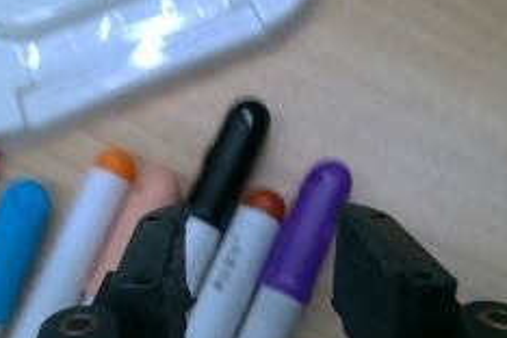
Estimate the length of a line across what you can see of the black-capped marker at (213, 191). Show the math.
Real size ~ 1.5 cm
Edge pixels: (195, 183), (237, 201)
Size in pixels = sqrt((237 - 195)**2 + (201 - 183)**2) = 46 px
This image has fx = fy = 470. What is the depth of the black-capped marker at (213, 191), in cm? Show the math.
Depth = focal length * real size / size in pixels = 470 * 1.5 / 46 = 15.3 cm
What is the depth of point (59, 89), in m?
0.172
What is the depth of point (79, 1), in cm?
17.9
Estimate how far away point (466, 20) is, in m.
0.180
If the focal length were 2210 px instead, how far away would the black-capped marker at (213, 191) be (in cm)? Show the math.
Depth = focal length * real size / size in pixels = 2210 * 1.5 / 46 = 72.1 cm
